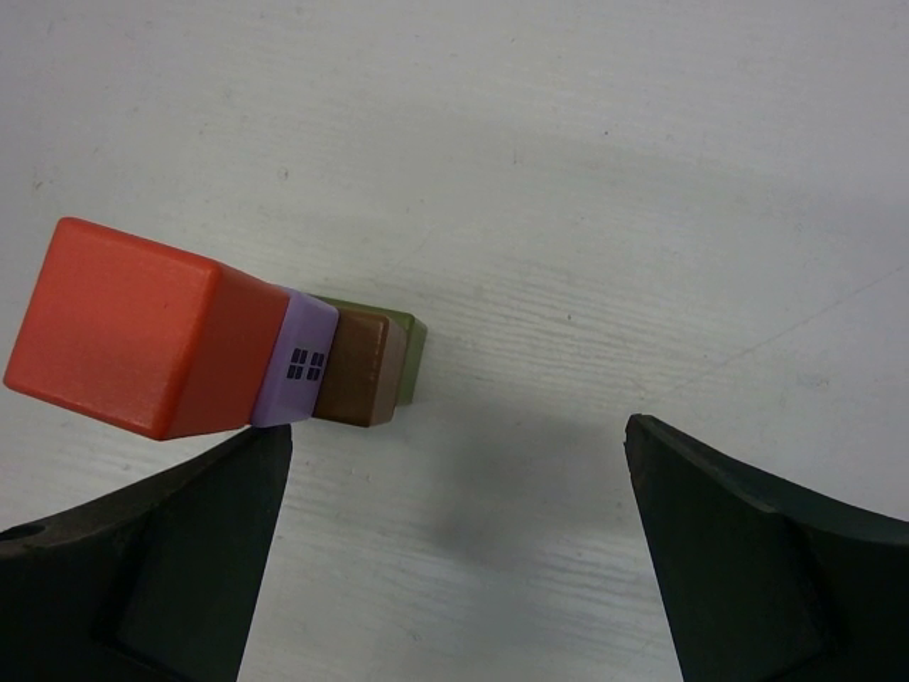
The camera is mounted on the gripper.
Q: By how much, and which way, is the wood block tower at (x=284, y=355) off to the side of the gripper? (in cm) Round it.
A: 4 centimeters left
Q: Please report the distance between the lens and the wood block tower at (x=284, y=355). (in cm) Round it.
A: around 12 centimeters
